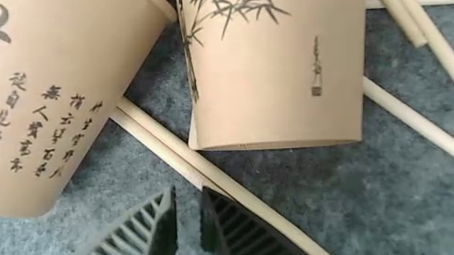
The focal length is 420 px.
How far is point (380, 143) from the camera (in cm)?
16.0
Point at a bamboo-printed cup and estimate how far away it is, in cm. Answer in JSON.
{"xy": [272, 29], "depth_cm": 11.5}
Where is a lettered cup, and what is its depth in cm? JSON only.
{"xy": [27, 84], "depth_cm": 12.5}
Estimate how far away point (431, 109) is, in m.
0.161
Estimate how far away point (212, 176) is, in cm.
16.3
